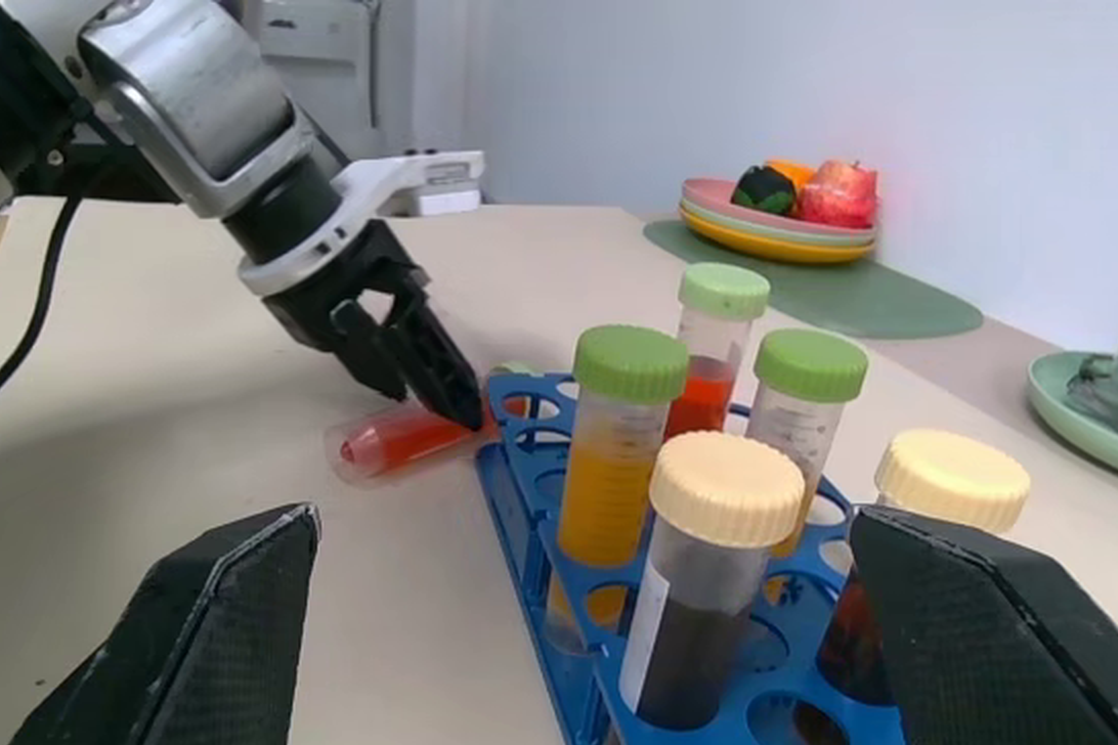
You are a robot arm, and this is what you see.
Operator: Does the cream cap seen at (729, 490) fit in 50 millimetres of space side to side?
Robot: yes
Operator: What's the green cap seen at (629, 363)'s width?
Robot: roughly 33 millimetres
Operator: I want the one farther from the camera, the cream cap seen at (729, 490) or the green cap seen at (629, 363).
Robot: the green cap
